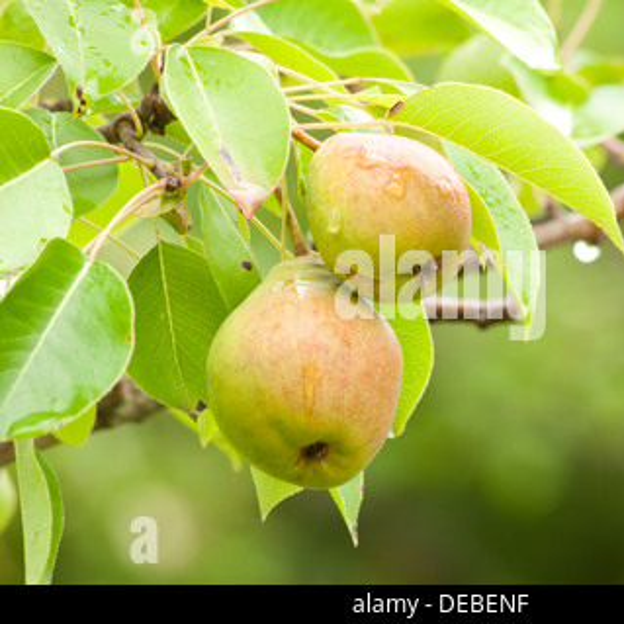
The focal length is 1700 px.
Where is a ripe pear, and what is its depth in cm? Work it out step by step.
Position in the image: (306, 376)
Edge pixels: (290, 261), (319, 488)
Apparent size = sqrt((319 - 290)^2 + (488 - 261)^2) = 229 px
Physical size ≈ 7.2 cm
Depth = focal length * physical size / apparent size = 1700 * 7.2 / 229 = 53.4 cm
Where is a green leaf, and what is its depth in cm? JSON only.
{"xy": [515, 145], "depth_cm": 57.1}
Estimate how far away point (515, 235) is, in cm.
57.7
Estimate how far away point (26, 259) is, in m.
0.527
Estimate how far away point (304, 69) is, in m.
0.626
